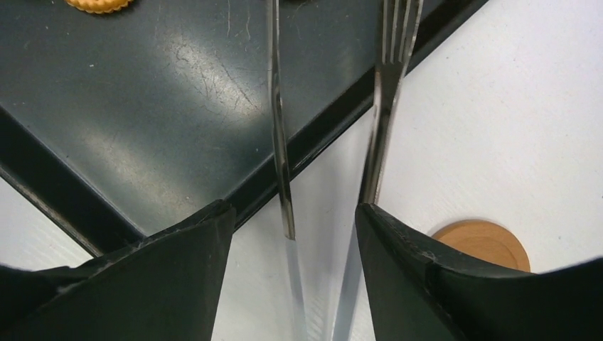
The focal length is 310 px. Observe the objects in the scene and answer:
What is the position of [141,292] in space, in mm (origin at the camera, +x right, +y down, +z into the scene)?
(-33, 26, 64)

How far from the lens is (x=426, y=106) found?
0.659 feet

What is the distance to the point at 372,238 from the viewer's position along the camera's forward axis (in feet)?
0.385

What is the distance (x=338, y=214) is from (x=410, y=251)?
0.118 metres

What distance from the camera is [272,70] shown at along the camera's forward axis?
18.6 cm

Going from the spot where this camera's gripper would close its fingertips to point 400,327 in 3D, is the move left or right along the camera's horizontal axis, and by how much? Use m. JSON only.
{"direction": "right", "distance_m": 0.032}

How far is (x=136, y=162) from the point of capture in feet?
0.599

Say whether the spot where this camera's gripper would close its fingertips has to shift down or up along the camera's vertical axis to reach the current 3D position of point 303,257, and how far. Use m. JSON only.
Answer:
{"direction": "down", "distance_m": 0.040}

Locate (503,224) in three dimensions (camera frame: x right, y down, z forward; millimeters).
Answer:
(146, 40, 218)

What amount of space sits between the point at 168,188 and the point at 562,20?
28.2 centimetres

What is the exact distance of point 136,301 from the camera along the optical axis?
0.062 meters

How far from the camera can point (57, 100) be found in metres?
0.173

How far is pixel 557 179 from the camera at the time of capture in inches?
8.63

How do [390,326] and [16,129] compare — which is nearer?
[390,326]

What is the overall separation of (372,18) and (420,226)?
140mm

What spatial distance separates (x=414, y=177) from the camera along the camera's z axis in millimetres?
206

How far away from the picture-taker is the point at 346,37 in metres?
0.188

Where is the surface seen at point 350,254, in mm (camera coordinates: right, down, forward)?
(34, 58, 207)

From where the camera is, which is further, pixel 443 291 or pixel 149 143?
pixel 149 143

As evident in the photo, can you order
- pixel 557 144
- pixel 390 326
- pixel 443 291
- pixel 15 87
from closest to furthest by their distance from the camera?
pixel 443 291, pixel 390 326, pixel 15 87, pixel 557 144

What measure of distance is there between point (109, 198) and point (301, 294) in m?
0.135

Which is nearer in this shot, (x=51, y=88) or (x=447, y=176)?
(x=51, y=88)

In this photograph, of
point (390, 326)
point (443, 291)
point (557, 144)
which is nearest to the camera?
point (443, 291)

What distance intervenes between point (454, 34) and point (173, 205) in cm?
20.9

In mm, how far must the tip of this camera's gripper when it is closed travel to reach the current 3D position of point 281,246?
61

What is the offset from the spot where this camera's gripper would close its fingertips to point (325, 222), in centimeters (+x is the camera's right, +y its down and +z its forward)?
(2.0, 1.7, 5.3)

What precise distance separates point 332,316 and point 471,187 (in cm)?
13.2
